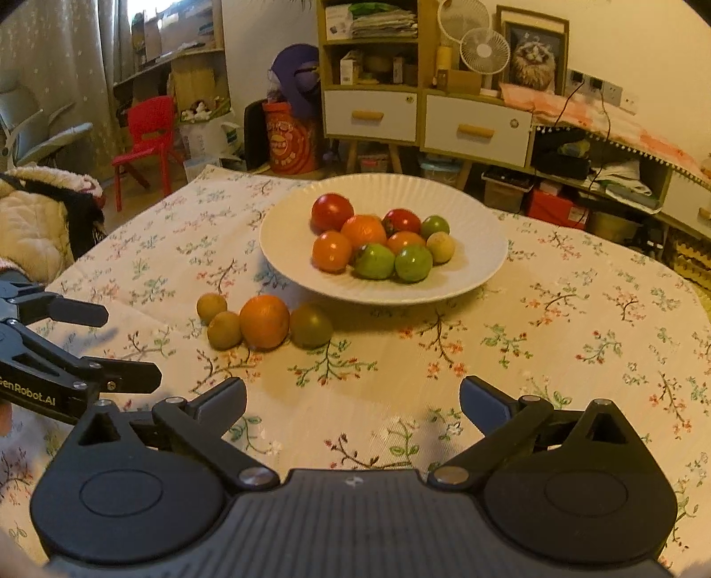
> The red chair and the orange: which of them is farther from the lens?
the red chair
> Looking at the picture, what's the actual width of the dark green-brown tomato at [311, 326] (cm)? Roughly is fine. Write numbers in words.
three centimetres
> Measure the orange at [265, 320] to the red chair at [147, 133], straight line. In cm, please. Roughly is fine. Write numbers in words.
one hundred sixty-nine centimetres
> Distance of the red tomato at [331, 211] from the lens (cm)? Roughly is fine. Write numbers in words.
twenty-eight centimetres
